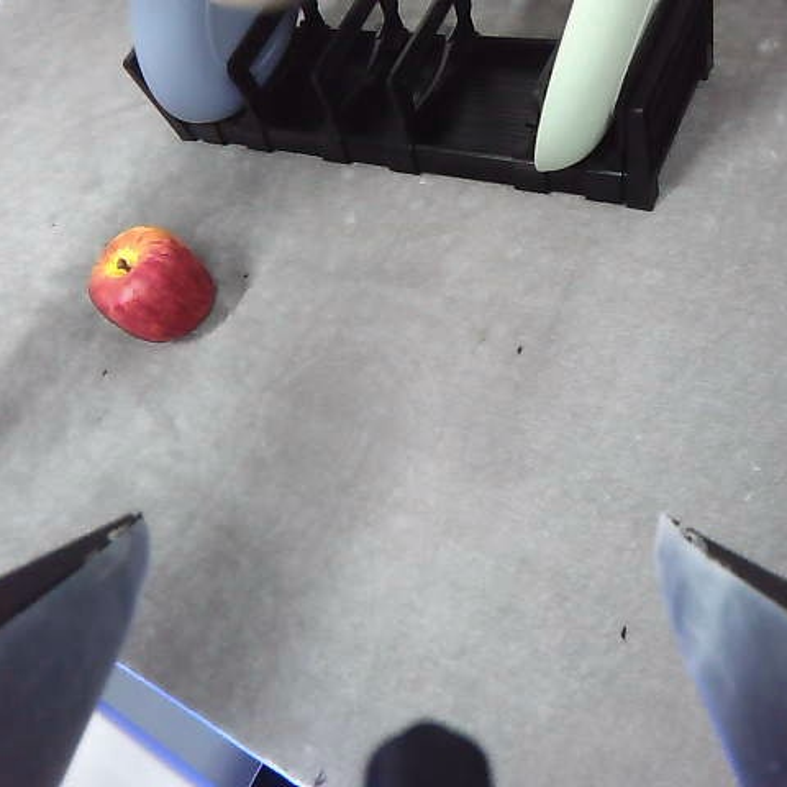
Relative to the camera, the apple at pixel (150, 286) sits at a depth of 46.9 centimeters.
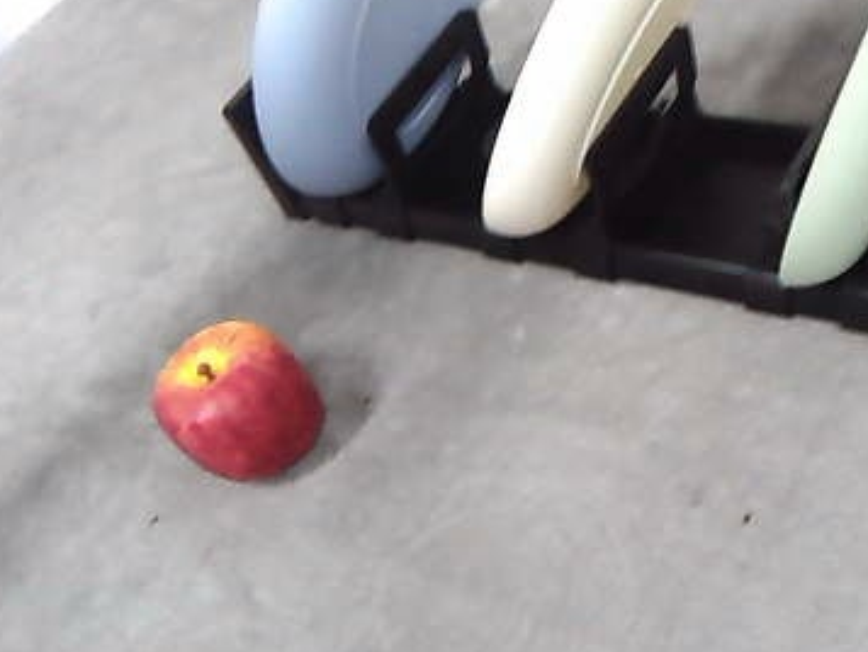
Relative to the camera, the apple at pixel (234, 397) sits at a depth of 50.4 centimeters.
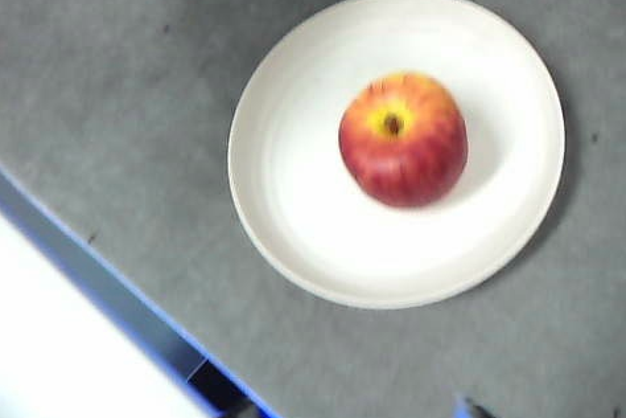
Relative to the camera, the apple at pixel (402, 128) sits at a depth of 31.9 centimeters.
